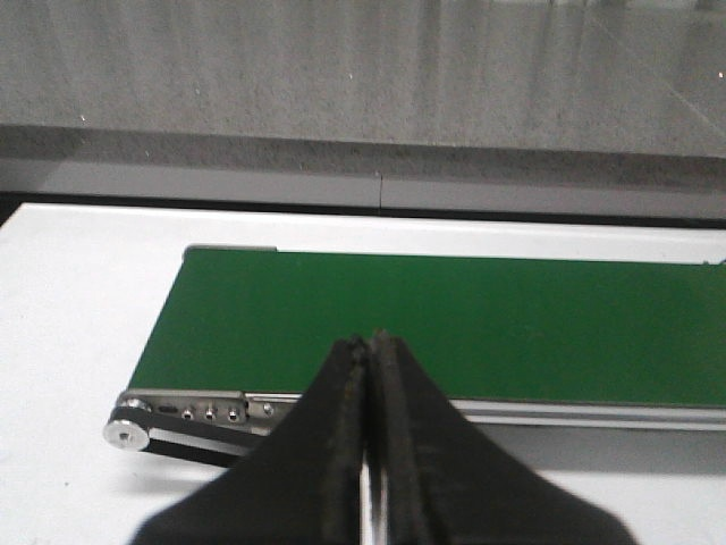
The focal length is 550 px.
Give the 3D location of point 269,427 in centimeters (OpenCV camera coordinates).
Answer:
(-6.2, 11.8, 36.6)

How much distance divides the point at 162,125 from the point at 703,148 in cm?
59.0

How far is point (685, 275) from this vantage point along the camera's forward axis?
1.511 ft

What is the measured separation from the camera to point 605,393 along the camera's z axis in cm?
36.3

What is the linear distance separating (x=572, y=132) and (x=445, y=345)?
35.1 centimetres

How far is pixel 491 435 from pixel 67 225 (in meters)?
0.49

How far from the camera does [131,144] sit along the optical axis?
1.978 feet

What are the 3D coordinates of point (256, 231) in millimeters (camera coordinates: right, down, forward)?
(-119, -18, 619)

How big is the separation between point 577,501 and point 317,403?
41 mm

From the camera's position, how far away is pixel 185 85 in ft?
1.99

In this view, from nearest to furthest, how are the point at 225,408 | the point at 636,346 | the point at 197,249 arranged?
the point at 225,408
the point at 636,346
the point at 197,249

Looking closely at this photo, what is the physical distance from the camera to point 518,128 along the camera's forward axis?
0.62 meters

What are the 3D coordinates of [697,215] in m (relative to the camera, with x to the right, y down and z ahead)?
(0.381, -0.037, 0.641)

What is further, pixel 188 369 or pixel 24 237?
pixel 24 237

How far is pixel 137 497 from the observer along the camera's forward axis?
37.1cm

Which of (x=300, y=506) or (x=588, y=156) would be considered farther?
(x=588, y=156)

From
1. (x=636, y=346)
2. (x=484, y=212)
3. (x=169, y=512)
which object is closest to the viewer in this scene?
(x=169, y=512)

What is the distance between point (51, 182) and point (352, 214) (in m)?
0.34

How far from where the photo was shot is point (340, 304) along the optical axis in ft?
1.40

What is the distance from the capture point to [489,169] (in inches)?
24.07

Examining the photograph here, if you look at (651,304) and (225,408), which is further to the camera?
(651,304)

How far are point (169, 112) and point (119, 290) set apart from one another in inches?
8.25

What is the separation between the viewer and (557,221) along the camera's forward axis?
25.67 inches
